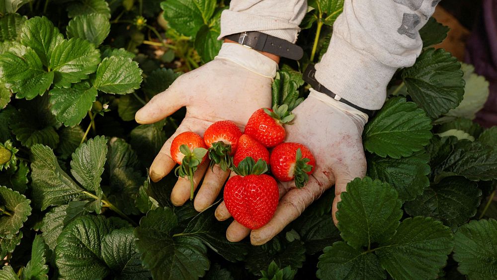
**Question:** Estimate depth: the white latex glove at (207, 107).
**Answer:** 61.3cm

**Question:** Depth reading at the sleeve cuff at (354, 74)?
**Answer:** 59.3cm

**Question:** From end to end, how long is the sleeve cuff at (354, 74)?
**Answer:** 9.0cm

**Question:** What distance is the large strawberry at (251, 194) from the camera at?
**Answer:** 49.5cm

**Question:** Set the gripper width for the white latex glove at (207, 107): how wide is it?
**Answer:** 10.6cm

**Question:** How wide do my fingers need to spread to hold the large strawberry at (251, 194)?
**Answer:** 5.7cm

